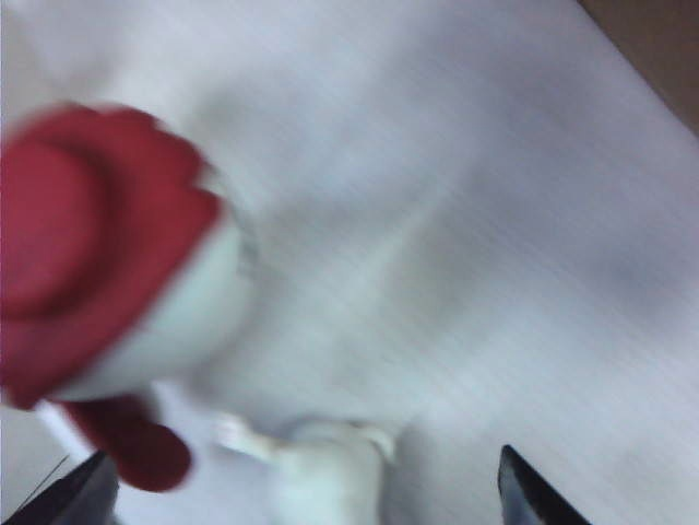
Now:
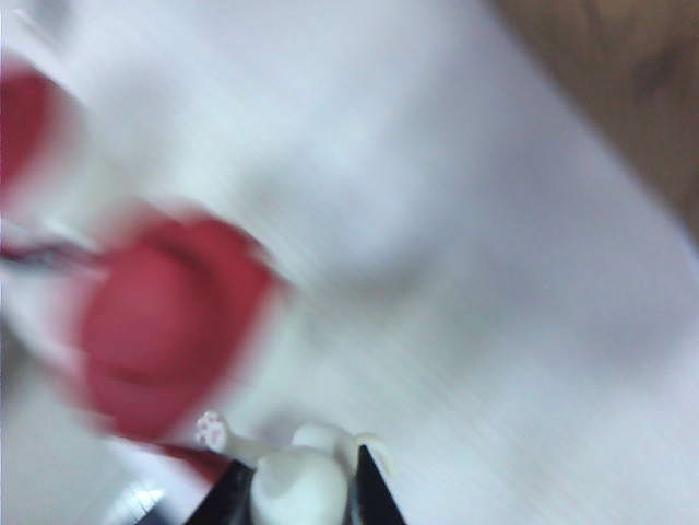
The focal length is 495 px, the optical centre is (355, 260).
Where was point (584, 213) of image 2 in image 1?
[596, 137]
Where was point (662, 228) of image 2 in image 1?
[685, 155]
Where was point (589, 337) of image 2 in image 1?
[596, 279]
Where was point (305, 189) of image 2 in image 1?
[270, 107]
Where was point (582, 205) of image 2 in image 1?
[594, 127]
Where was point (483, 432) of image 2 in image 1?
[470, 386]
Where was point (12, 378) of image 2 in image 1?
out of view
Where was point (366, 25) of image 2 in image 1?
out of view
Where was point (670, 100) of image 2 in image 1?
out of view
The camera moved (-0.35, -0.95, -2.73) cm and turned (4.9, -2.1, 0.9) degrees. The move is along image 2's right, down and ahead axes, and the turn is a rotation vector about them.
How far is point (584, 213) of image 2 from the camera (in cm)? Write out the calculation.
Same point in image 1: (596, 137)
Lens distortion: small
Corrected for the turn = (596, 137) rotated by (-4.9, 2.1, -0.9) degrees = (613, 175)
Parallax in y = 175 - 213 = -38 px
Pixels from centre = 175 - 260 = -85 px
Depth = (focal length × move down - pixels from centre × move ahead) / parallax = (495 × (-0.95) - (-85) × (-2.73)) / (-38) = (-470.25 - 232.05) / (-38) = -702.3 / (-38) = 18.5 cm
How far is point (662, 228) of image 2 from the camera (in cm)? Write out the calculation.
Same point in image 1: (685, 155)
Lens distortion: small
Corrected for the turn = (685, 155) rotated by (-4.9, 2.1, -0.9) degrees = (705, 191)
Parallax in x = 705 - 662 = 43 px
Pixels from centre = 705 - 355 = 350 px
Depth = (focal length × move right - pixels from centre × move ahead) / parallax = (495 × (-0.35) - 350 × (-2.73)) / 43 = (-173.25 - (-955.5)) / 43 = 782.25 / 43 = 18.2 cm
